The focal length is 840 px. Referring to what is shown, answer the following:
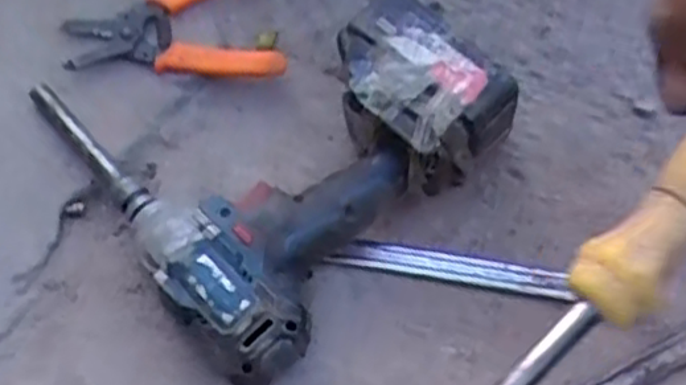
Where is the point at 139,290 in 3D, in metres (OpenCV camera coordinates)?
(-0.132, 0.063, 0.539)

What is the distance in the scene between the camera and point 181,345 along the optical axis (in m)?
0.526

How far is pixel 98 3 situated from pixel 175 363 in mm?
269

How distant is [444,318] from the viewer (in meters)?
0.528

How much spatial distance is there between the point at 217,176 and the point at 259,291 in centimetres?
12.1

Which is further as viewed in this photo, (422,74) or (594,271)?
(422,74)

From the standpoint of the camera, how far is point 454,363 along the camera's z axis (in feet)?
1.705

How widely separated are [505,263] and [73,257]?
28.1 cm

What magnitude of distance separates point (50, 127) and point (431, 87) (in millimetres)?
257

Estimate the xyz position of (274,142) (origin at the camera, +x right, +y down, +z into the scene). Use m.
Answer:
(-0.048, -0.035, 0.592)

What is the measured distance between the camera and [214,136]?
0.590 metres

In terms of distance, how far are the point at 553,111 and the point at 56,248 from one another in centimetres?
34.7

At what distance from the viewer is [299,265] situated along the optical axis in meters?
0.494

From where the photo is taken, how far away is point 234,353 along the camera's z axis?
0.470m

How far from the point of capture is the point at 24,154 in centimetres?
55.9

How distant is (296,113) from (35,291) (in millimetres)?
215

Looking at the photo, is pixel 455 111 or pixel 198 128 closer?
pixel 455 111

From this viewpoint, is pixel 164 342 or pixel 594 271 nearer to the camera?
pixel 594 271

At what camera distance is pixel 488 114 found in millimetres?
501

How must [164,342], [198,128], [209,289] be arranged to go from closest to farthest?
1. [209,289]
2. [164,342]
3. [198,128]

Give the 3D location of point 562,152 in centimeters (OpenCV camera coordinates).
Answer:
(14.8, -2.7, 57.5)

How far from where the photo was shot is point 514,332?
522 millimetres

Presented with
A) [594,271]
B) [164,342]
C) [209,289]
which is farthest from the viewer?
[164,342]
